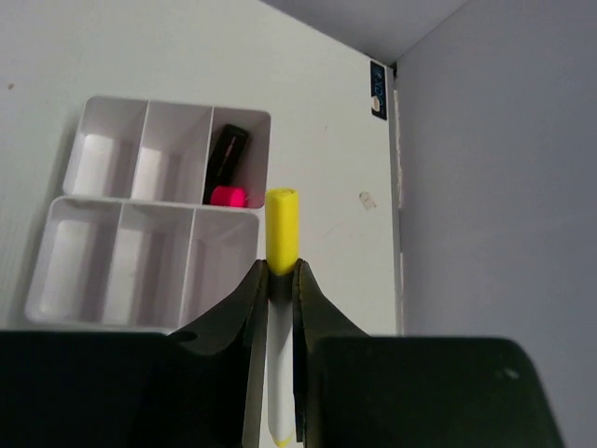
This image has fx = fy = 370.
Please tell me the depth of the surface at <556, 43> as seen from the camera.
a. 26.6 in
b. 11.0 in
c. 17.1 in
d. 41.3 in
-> c
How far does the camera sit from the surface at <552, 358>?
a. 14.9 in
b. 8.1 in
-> a
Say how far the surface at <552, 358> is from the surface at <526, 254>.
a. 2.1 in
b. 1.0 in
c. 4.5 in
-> c
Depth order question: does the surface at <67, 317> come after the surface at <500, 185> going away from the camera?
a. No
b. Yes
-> a
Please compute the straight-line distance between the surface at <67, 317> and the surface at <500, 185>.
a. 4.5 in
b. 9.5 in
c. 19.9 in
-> c
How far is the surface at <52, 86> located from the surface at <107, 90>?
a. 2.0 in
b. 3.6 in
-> a
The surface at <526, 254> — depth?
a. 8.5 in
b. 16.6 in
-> b
